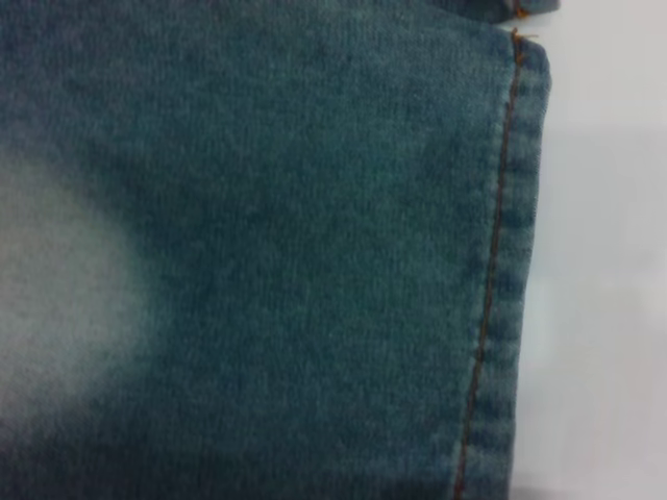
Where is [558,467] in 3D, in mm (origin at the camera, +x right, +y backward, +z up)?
(68, -200, -68)

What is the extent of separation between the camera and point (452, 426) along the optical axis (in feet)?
0.651

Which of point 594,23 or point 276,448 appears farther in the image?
point 594,23

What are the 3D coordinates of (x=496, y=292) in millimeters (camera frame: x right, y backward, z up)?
(52, -210, -13)

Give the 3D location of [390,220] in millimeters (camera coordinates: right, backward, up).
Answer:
(17, -215, 11)

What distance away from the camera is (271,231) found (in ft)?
0.693

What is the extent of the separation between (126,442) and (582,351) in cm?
14.7

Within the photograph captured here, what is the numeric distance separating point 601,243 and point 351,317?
3.56 inches

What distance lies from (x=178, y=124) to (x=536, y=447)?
15.9cm

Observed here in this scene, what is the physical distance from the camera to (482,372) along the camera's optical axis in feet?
0.666

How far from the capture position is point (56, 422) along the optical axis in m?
0.193

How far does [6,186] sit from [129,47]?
62 mm

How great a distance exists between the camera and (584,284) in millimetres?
215

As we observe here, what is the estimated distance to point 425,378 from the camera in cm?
20.2

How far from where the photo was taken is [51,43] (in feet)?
0.716

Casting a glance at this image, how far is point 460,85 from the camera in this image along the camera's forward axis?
0.222 meters

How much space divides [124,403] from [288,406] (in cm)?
5.0

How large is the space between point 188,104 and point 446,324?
0.379 ft

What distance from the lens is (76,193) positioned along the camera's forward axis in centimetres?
21.1
